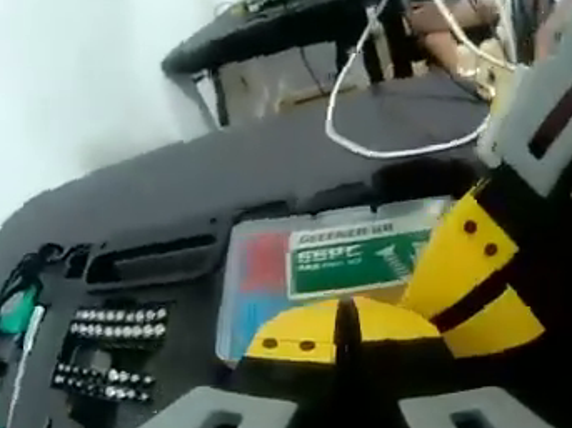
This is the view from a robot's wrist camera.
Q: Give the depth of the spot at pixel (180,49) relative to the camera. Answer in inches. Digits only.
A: 40.6
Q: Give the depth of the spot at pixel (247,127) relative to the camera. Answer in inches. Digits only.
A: 14.6
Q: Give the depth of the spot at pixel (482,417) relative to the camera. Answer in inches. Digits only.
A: 2.0
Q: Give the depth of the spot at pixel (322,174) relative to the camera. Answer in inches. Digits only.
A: 10.2
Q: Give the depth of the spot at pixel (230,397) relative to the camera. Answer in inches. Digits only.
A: 2.5
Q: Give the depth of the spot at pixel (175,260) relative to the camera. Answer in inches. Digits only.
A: 7.8
